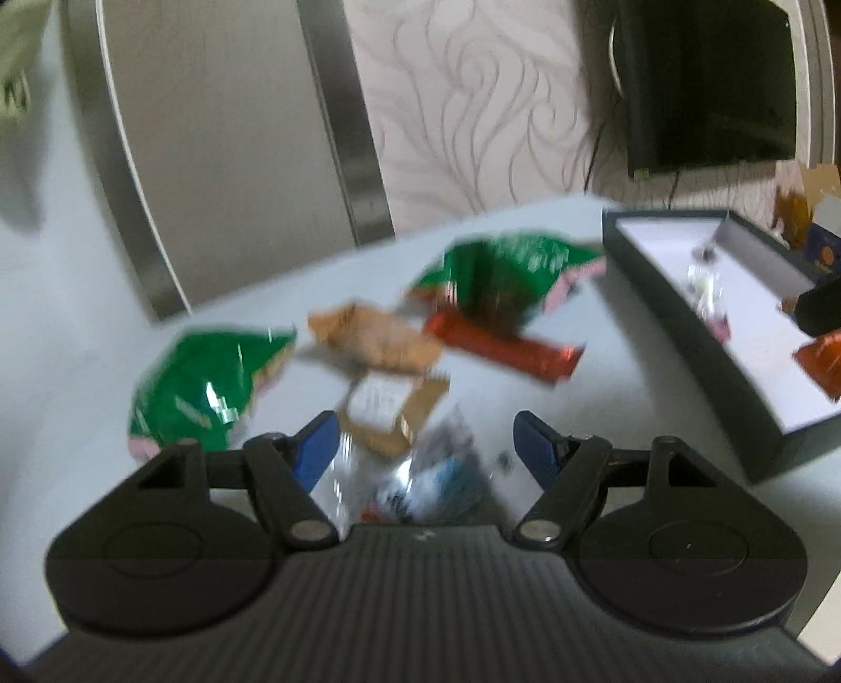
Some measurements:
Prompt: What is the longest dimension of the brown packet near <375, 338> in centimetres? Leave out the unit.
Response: 8.5

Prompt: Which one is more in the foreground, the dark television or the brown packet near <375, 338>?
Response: brown packet

